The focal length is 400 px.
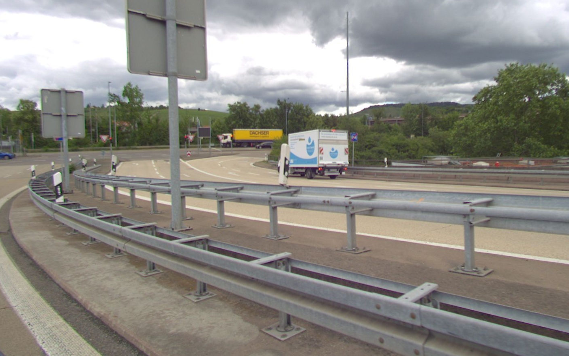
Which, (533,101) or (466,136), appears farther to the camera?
(466,136)

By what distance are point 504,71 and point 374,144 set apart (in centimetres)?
2489

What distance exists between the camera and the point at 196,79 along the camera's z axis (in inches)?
251

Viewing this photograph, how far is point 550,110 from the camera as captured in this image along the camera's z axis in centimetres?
4595

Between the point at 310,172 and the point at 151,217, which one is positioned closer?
the point at 151,217

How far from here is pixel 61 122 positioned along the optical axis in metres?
14.5

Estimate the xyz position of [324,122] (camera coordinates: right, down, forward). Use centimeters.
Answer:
(678, -900, 6747)

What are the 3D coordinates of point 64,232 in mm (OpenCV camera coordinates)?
(-4593, 1100, 8986)

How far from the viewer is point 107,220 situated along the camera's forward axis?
26.5 ft

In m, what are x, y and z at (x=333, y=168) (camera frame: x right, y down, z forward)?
(2.92, -0.54, 23.74)

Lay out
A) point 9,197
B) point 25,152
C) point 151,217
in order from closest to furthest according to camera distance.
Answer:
point 151,217 < point 9,197 < point 25,152

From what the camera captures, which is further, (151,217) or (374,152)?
(374,152)

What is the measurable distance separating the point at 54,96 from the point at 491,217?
14990 millimetres

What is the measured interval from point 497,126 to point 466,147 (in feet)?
18.0

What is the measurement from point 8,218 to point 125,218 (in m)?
5.74

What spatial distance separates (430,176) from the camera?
22.6 m

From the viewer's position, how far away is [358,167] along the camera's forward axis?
87.5 ft

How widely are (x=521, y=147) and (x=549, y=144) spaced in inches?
265

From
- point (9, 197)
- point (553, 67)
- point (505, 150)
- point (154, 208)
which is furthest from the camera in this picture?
point (505, 150)

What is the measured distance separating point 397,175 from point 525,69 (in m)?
40.3

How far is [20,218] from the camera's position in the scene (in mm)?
11351

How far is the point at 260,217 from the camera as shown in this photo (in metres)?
8.25

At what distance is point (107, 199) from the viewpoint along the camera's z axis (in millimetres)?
12286
